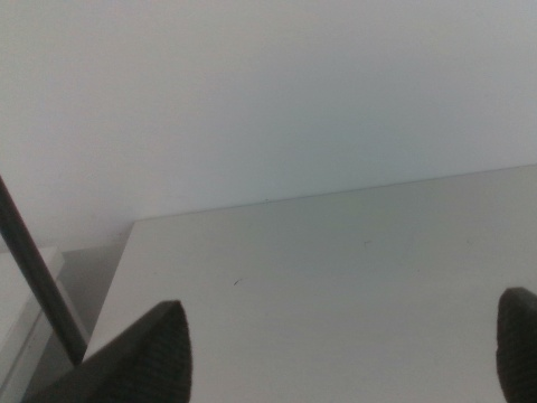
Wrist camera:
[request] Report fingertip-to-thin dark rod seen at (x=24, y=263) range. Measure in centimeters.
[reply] 41.0
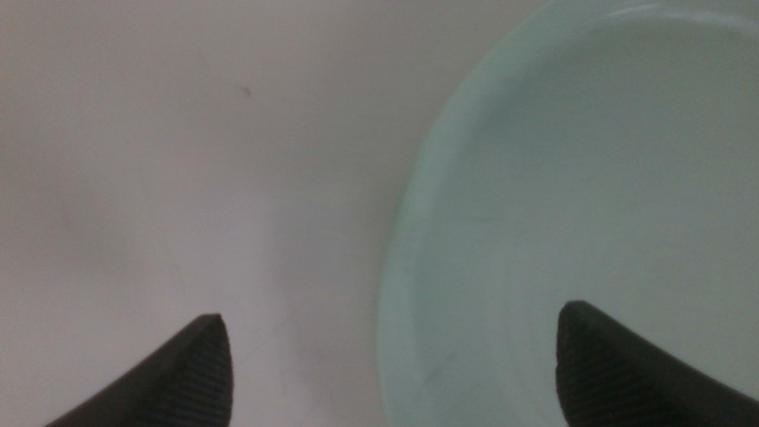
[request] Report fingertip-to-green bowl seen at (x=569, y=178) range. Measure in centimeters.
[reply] 8.5
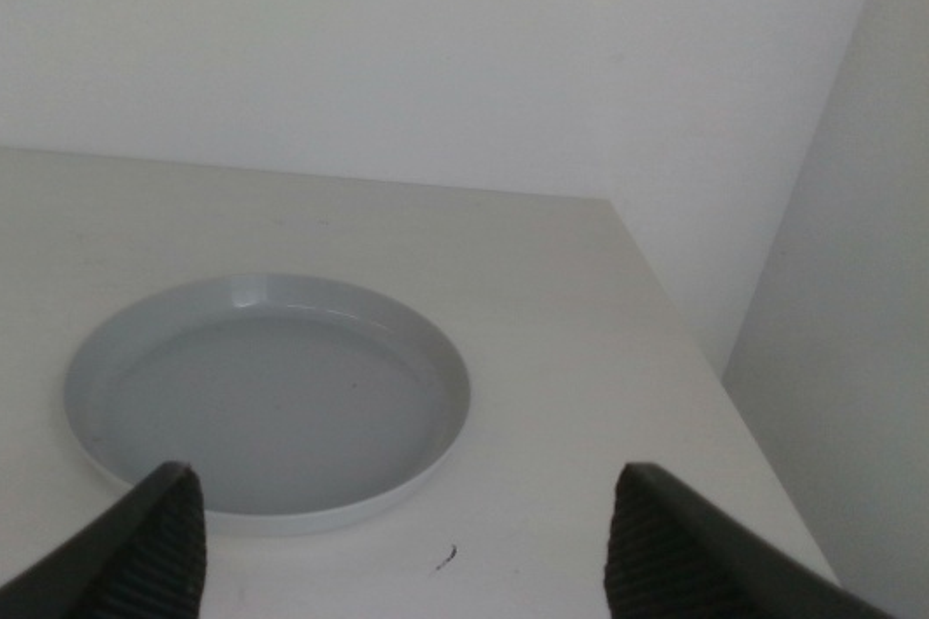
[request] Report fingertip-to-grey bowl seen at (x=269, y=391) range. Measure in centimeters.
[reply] 28.2
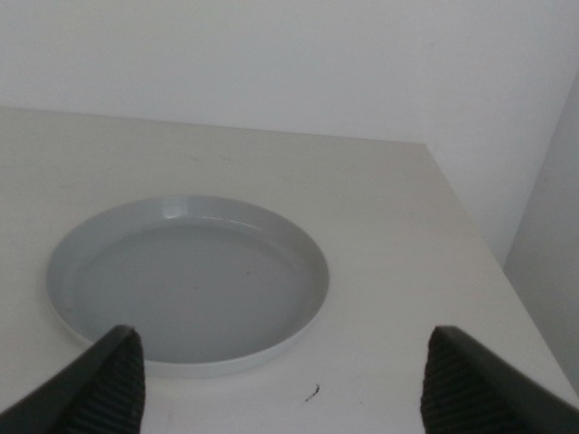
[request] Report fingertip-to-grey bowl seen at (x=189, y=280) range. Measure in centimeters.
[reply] 28.1
